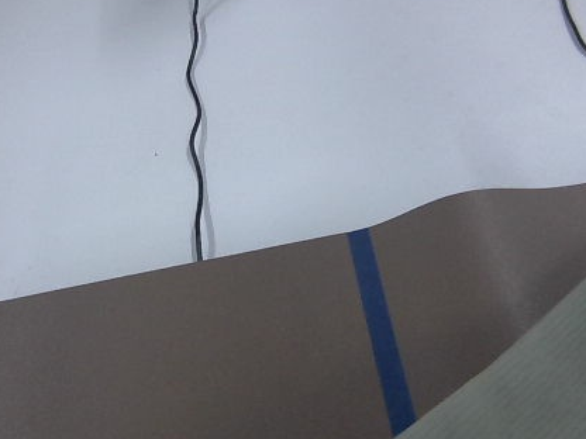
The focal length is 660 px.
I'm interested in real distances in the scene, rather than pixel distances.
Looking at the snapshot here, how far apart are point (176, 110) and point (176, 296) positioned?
0.892 feet

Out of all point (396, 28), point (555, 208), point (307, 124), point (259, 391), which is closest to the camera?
point (259, 391)

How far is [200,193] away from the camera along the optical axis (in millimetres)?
474

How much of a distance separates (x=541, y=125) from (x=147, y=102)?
0.309m

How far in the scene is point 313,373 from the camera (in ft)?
0.880

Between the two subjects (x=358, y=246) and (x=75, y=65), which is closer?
(x=358, y=246)

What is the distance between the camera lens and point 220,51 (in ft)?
1.883

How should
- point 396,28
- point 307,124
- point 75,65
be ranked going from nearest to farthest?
point 307,124
point 396,28
point 75,65

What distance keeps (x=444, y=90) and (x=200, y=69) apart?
206 millimetres

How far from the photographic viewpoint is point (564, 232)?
0.944 feet

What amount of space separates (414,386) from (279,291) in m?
0.072

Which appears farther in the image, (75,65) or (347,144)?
(75,65)

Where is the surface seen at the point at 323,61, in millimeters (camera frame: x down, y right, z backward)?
(-130, 25, -544)

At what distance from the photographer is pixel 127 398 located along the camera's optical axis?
0.274m

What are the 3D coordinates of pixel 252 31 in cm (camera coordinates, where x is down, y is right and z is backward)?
(-16.7, -3.6, -58.4)

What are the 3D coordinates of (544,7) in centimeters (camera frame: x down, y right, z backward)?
(-16.9, 20.0, -53.9)

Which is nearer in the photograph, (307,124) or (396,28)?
(307,124)

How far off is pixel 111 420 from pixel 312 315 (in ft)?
0.312

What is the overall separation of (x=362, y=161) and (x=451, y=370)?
0.234 m

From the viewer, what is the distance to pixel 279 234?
0.443 meters

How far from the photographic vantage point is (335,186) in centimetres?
46.1

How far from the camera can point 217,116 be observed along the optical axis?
525mm

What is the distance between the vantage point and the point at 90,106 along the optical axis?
1.835ft
